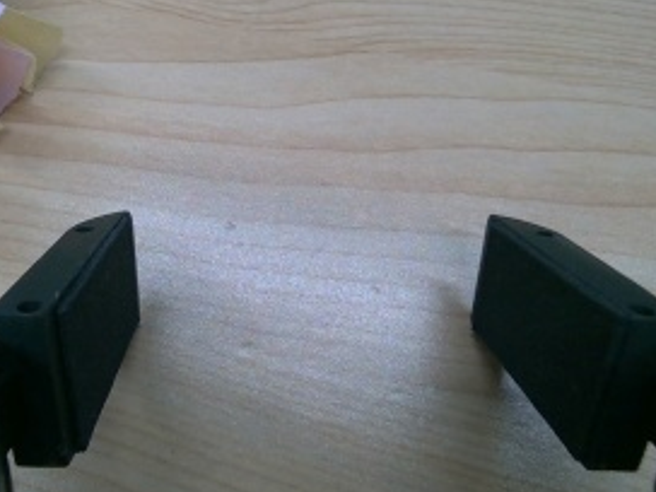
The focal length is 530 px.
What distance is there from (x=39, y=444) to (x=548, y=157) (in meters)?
0.120

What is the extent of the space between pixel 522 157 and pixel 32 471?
0.121m

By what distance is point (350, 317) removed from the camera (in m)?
0.106

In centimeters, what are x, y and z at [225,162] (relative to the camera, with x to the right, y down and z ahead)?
(-2.4, -1.9, 11.9)

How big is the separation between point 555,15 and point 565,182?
0.058 meters

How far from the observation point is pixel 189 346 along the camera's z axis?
9.9cm

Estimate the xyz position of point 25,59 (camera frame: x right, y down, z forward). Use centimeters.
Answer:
(-7.1, -4.4, 11.3)

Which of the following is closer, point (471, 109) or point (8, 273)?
point (8, 273)

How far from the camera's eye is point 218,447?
0.302 ft

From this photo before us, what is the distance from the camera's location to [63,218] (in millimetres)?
108

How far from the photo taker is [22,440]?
6.1 cm

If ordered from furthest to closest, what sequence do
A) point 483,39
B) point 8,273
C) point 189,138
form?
point 483,39
point 189,138
point 8,273

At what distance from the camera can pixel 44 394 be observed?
0.199 ft

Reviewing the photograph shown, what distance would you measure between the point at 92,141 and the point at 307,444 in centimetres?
8.3

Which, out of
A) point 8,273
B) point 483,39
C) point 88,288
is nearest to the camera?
point 88,288

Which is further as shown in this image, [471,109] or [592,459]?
[471,109]

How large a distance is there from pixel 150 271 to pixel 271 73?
0.201 feet

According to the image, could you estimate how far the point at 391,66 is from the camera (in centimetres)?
13.8

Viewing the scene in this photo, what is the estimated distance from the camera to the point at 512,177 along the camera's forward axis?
0.413 ft

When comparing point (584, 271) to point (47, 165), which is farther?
point (47, 165)

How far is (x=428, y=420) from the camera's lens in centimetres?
9.9

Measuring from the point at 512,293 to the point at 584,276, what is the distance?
14 mm

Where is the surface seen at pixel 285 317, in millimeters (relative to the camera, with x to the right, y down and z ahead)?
(-9, 14, 104)
